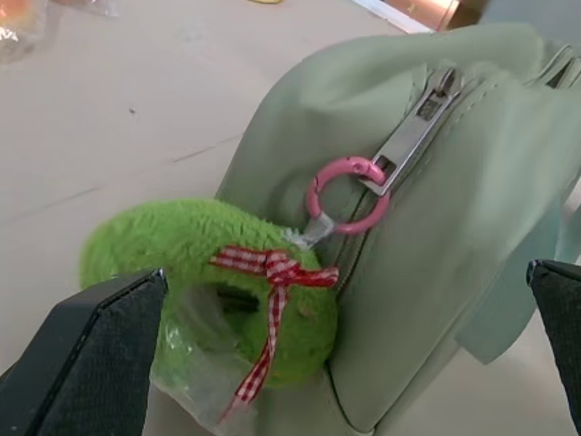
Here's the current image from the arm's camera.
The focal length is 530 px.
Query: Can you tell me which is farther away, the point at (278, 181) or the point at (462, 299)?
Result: The point at (278, 181)
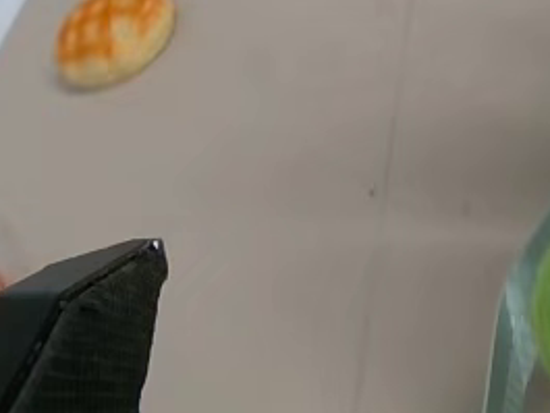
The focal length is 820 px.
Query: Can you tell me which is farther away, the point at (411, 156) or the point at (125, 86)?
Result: The point at (125, 86)
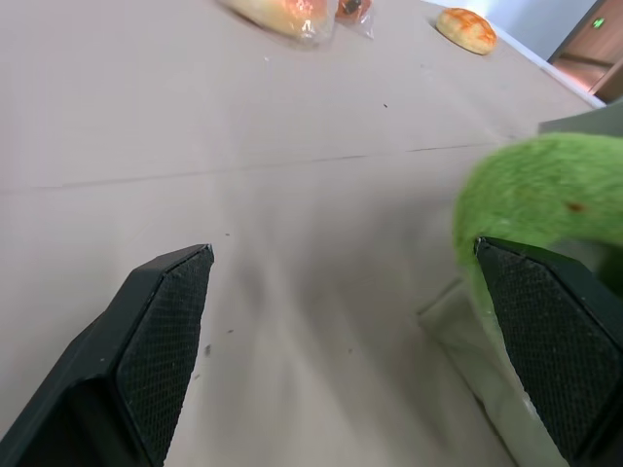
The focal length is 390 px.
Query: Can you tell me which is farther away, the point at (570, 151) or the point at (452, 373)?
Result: The point at (452, 373)
